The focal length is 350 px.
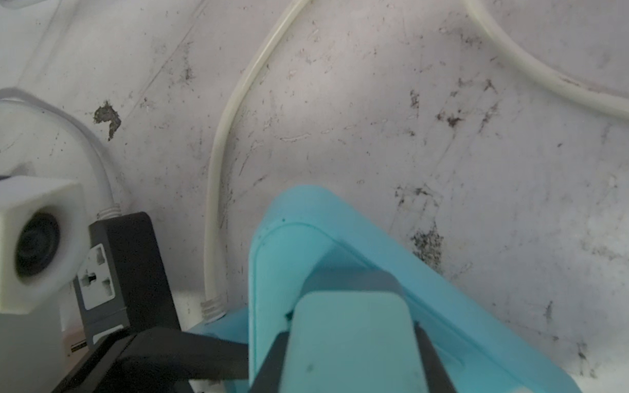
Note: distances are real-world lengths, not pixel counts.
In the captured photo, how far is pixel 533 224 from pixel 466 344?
7.4cm

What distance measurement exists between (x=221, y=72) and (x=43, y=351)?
0.501 ft

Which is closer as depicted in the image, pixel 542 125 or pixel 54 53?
pixel 542 125

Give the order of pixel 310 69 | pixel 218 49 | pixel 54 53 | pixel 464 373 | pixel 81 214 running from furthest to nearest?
1. pixel 54 53
2. pixel 218 49
3. pixel 310 69
4. pixel 81 214
5. pixel 464 373

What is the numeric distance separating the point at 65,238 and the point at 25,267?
0.013 meters

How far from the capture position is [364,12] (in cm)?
17.0

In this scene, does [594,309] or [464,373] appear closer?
[464,373]

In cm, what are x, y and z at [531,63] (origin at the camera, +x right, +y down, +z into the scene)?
(8.9, -5.1, 12.9)

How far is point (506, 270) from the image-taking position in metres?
0.154

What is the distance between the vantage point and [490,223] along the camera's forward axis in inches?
6.06

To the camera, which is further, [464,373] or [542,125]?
[542,125]

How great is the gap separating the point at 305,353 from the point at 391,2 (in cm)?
15.6

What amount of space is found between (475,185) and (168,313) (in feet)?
0.703

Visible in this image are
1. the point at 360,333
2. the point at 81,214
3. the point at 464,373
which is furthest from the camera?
the point at 81,214

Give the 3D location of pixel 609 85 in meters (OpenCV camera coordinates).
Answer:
(0.118, -0.041, 0.124)

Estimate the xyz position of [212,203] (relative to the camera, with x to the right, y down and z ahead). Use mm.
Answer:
(-63, 3, 228)

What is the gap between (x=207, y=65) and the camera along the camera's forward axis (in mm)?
226

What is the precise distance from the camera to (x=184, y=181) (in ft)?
0.807

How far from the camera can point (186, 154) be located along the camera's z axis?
0.243 meters

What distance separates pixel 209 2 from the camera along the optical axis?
0.721ft

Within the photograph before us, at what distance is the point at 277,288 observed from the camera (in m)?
0.102

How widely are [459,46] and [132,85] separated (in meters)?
0.230

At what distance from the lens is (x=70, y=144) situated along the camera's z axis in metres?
0.307
